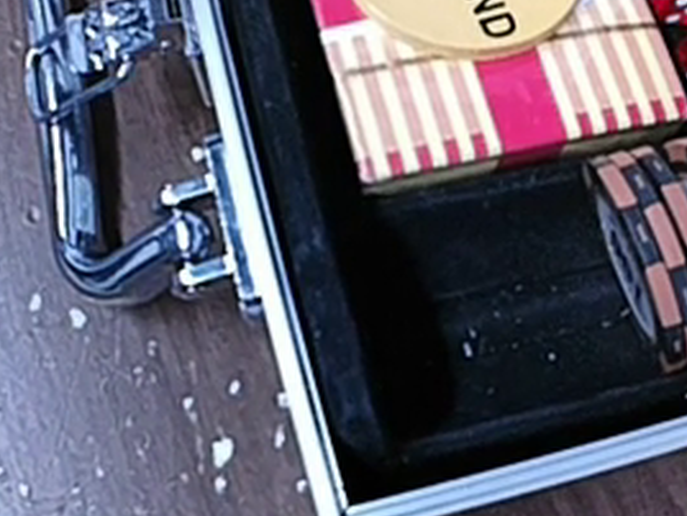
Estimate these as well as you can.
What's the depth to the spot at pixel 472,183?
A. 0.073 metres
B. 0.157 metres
B.

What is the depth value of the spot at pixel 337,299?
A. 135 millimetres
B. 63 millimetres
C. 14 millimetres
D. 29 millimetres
A.

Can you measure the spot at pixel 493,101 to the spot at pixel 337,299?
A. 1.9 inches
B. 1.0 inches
A.

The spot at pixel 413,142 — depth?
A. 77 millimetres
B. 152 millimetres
B.

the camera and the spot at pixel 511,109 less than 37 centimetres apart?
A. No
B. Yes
B.

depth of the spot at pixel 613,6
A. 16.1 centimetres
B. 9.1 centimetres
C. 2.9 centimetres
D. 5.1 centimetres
A.

